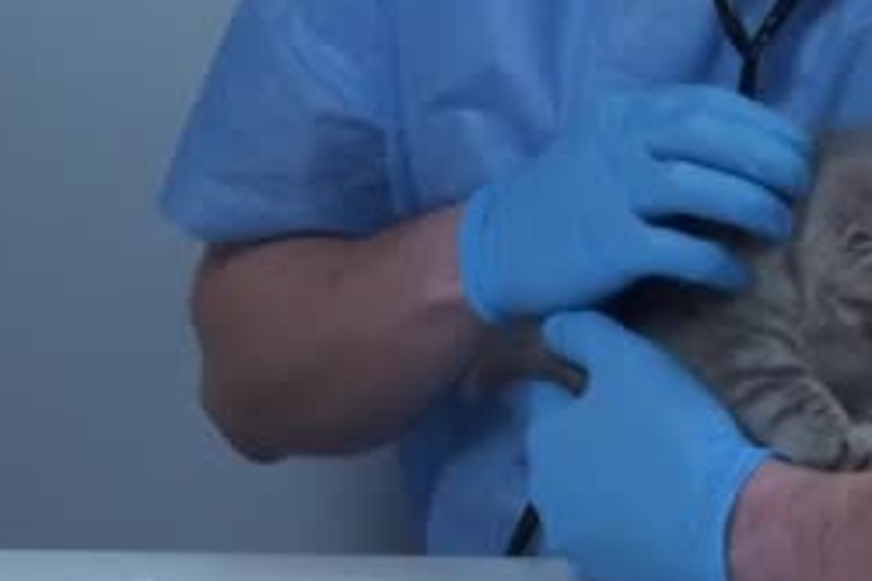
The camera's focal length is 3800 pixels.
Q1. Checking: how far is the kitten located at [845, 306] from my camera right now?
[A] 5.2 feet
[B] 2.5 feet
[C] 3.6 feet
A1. [A]

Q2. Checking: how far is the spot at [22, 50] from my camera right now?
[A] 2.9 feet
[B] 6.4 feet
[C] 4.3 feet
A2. [B]

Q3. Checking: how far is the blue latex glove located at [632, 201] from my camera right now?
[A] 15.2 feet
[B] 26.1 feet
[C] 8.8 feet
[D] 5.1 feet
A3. [D]

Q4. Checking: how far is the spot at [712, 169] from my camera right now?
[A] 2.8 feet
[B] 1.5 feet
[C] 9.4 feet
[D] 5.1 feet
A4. [D]

